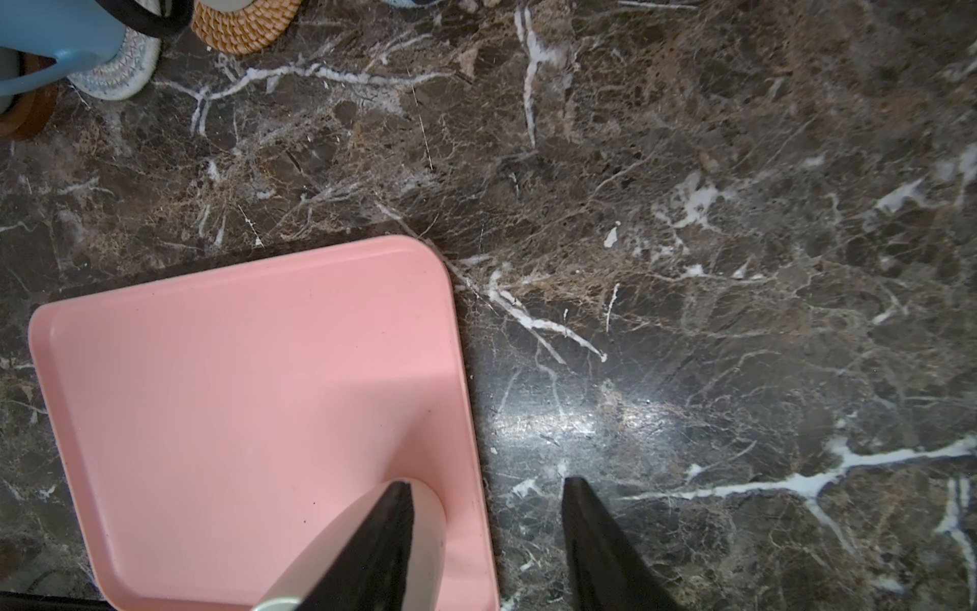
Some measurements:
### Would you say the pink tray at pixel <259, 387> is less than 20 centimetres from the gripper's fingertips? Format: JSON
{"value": false}

